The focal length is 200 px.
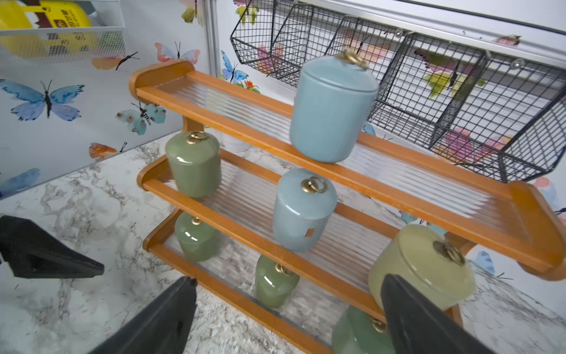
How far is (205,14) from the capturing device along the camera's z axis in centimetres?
63.2

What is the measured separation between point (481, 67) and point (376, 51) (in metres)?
0.181

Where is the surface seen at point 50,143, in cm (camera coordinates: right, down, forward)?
(-59.1, -7.5, 49.8)

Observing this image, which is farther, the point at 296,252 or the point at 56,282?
the point at 56,282

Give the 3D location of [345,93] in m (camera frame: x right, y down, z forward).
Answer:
(0.051, -0.064, 0.165)

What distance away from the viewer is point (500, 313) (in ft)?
1.401

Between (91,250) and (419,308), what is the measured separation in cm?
53.9

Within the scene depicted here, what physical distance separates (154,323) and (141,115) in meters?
0.741

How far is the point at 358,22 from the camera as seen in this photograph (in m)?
0.405

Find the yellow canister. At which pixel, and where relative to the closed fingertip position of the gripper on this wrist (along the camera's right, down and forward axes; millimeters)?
(419, 266), offset (136, 35, 105)

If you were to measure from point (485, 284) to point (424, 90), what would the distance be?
0.450 m

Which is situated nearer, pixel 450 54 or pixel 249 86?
pixel 450 54

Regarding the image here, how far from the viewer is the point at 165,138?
644mm

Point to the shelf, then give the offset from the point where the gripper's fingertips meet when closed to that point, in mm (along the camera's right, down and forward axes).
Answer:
[398, 200], offset (109, -28, 95)

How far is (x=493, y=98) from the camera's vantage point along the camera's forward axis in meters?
0.354

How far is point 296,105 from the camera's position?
198mm

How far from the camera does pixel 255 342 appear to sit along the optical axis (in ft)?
1.089

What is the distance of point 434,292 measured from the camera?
0.193m

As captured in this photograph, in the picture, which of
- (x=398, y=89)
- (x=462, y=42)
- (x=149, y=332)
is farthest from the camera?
(x=398, y=89)
